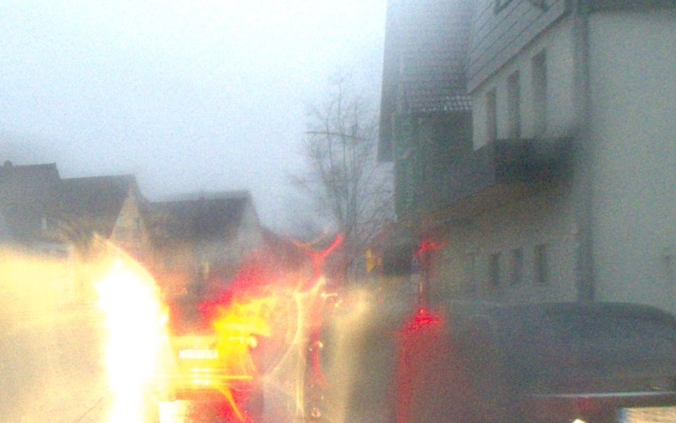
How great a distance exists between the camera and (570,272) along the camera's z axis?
20.0 metres

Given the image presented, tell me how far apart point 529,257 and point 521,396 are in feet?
48.6

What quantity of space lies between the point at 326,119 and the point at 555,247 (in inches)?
243

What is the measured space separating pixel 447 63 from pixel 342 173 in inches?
555

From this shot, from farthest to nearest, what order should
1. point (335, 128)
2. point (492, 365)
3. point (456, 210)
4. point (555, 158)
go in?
point (456, 210) > point (335, 128) > point (555, 158) > point (492, 365)

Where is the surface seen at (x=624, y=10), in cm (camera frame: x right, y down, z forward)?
(432, -289, 1971)

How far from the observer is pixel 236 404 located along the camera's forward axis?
1603 centimetres

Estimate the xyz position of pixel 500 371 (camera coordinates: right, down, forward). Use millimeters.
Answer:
(1147, 1086, 8935)

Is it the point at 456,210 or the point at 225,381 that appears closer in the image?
the point at 225,381

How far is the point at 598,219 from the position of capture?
19.5 metres

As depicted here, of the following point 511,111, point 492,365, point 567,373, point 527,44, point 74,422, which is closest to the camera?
point 567,373

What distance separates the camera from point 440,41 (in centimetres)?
3867

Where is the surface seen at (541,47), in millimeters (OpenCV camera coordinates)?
(3356, -2590, 21472)

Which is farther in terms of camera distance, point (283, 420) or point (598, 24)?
point (598, 24)

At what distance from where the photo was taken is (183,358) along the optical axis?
52.7ft

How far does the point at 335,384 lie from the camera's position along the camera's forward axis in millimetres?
19037

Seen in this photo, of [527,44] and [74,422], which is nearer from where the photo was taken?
[74,422]

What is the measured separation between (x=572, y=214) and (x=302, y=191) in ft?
22.2

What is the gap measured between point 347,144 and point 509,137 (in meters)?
3.35

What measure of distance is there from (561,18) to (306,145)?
7.03 m

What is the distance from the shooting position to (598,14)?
19700 mm

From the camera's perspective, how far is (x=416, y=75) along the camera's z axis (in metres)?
37.5

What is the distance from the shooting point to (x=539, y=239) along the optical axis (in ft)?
71.6
